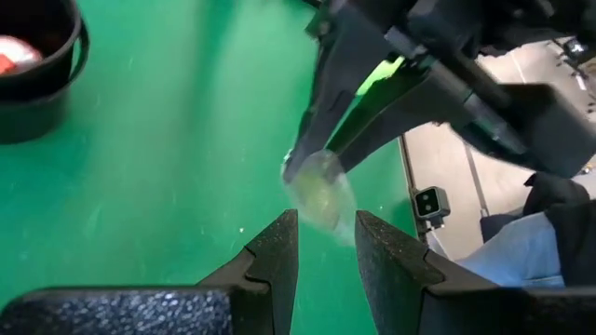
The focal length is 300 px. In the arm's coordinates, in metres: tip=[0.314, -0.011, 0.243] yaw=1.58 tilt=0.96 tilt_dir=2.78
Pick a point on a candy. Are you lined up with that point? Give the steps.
Candy: at (320, 190)
Where the gripper would land, going straight down: (196, 299)
Gap right in the picture ≈ 0.003 m
Gap up in the picture ≈ 0.018 m
Picture right, in the arm's axes = (cos(yaw), sin(yaw)) = (cos(1.58), sin(1.58)) = (-0.009, 1.000)
Picture up, in the arm's axes = (-sin(yaw), cos(yaw)) = (-1.000, -0.009)
Move = gap right × picture right + gap up × picture up = 0.003 × (-0.009, 1.000) + 0.018 × (-1.000, -0.009) = (-0.018, 0.003) m
New position = tip + move = (0.314, -0.011) + (-0.018, 0.003) = (0.296, -0.008) m
Length of the move = √((-0.018)² + 0.003²) = 0.018 m
Lined up (within 0.02 m)? 0.018 < 0.02, so yes
